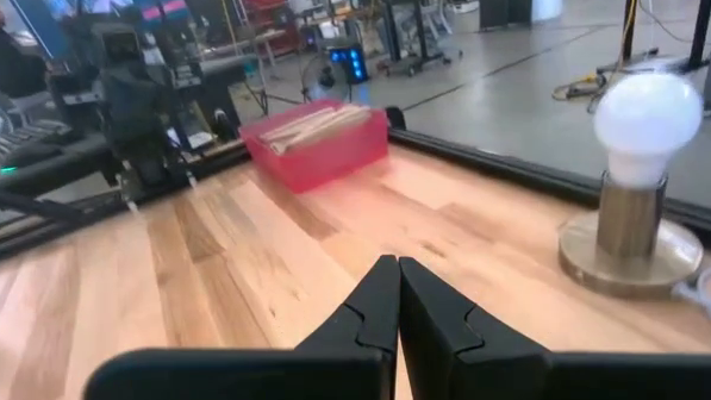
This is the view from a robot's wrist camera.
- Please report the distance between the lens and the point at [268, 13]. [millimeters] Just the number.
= 4837
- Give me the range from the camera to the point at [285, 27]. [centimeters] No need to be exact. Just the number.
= 495
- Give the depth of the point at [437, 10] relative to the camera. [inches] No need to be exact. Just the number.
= 215
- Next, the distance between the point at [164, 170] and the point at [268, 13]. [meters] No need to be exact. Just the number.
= 4.76
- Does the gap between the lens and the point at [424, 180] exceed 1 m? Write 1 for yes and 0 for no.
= 0
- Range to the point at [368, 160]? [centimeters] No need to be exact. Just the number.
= 61
